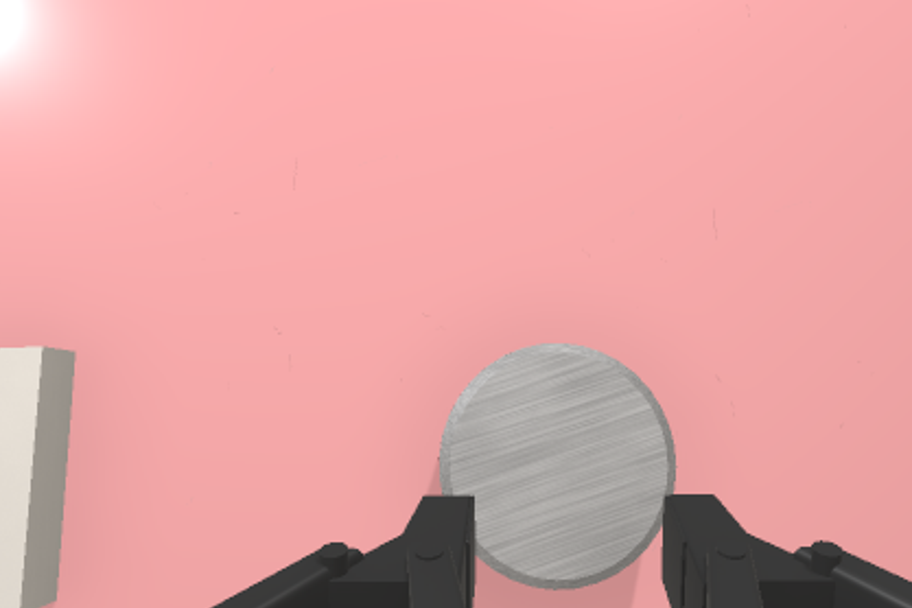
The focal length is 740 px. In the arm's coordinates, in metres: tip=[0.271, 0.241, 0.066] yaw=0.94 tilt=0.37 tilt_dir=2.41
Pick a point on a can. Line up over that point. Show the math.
Can: pixel (558, 464)
Where the gripper would land: (531, 481)
Offset right in the picture ≈ 0.009 m
Offset up in the picture ≈ 0.006 m
Picture right, in the arm's axes = (cos(yaw), sin(yaw)) = (cos(0.94), sin(0.94)) = (0.590, 0.808)
Picture up, in the arm's axes = (-sin(yaw), cos(yaw)) = (-0.808, 0.590)
Move = offset right × picture right + offset up × picture up = 0.009 × (0.590, 0.808) + 0.006 × (-0.808, 0.590) = (0.000, 0.011) m
Goal = tip + move = (0.271, 0.241) + (0.000, 0.011) = (0.271, 0.252) m
Distance to move = √(0.000² + 0.011²) = 0.011 m
Lined up before moving (within 0.02 m)? 0.011 < 0.02, so yes
